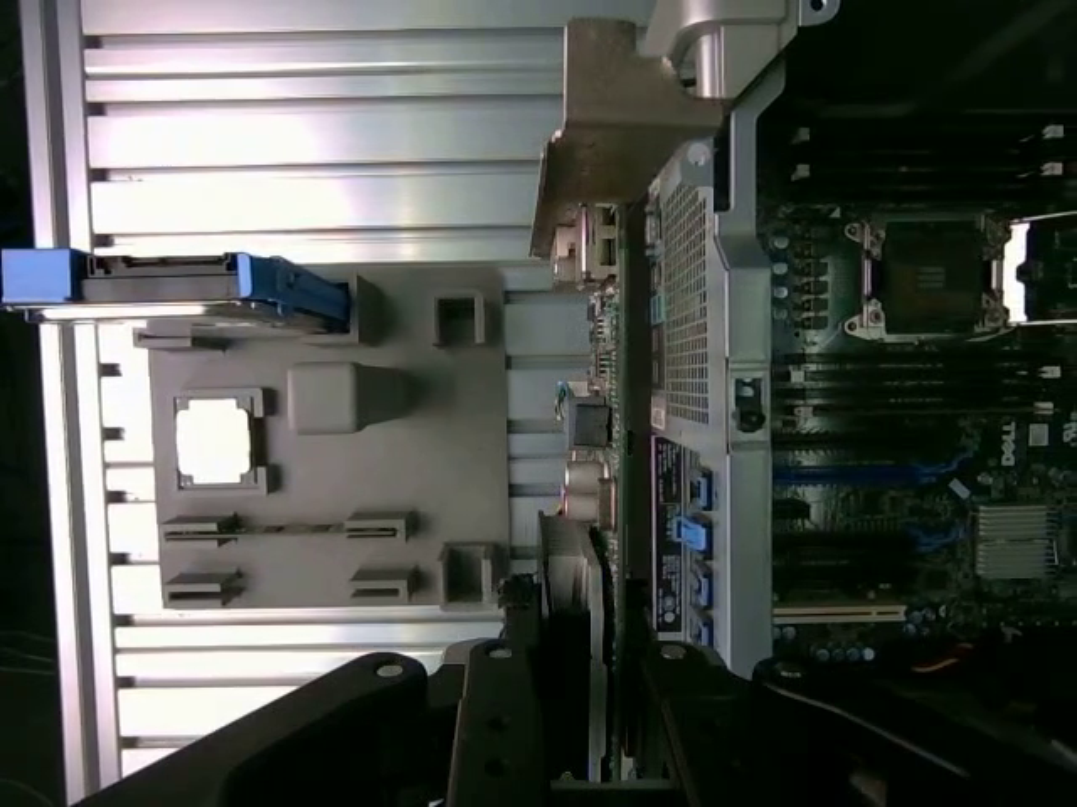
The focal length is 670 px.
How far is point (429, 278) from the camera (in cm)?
40.5
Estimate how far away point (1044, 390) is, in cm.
38.9
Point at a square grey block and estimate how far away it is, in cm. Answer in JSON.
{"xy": [323, 387], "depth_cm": 26.6}
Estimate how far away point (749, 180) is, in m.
0.254
